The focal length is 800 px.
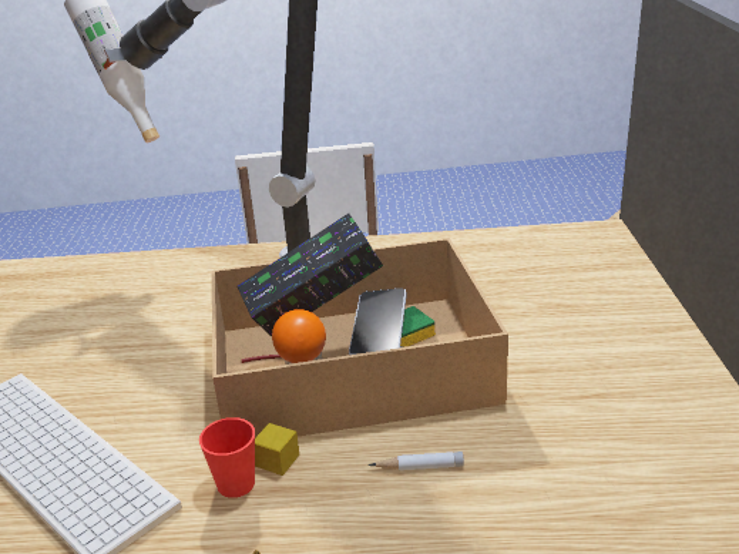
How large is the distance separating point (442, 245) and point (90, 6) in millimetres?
795

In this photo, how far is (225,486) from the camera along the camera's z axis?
3.270 ft

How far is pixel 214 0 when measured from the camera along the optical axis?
1.337m

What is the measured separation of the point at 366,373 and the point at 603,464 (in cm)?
32.3

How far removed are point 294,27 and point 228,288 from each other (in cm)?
43.5

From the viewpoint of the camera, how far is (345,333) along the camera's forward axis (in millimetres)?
1319

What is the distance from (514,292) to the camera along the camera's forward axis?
1.409 metres

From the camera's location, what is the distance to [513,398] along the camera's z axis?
1155 mm

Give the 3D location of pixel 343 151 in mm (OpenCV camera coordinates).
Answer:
(-78, -377, 2391)

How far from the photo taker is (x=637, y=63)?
4.859ft

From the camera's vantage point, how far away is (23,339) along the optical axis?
4.476 feet

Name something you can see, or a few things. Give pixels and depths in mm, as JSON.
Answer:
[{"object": "block", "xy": [276, 449], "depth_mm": 1020}, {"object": "marker", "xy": [423, 462], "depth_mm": 1027}, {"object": "cup", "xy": [235, 464], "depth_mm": 975}, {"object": "bottle", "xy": [104, 37], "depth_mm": 1462}]

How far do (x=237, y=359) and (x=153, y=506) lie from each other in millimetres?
334

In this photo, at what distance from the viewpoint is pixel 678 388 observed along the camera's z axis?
115.6 centimetres

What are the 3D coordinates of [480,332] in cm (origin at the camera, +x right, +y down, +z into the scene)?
(16.7, 8.4, 120.8)
